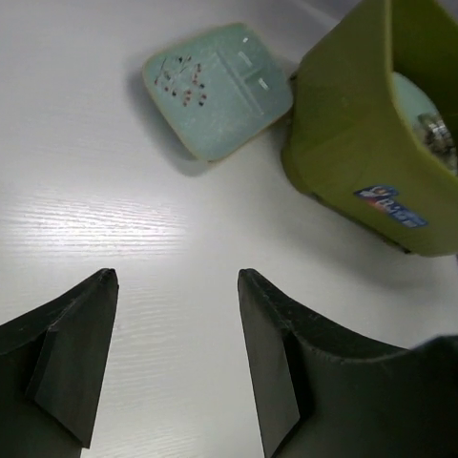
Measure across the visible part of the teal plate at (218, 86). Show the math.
Physical size ≈ 13.3 cm
Edge pixels: (186, 41), (253, 135)
Size in the image = √((253 - 186)² + (135 - 41)²) = 115 px
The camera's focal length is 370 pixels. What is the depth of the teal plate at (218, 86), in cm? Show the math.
Distance from the camera = focal length × physical size / size in the image = 370 × 13.3 / 115 = 42.8 cm
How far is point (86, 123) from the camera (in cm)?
35.3
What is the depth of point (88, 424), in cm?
11.1
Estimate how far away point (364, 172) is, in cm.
40.9
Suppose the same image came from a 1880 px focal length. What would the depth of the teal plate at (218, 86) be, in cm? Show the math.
Distance from the camera = focal length × physical size / size in the image = 1880 × 13.3 / 115 = 217.4 cm
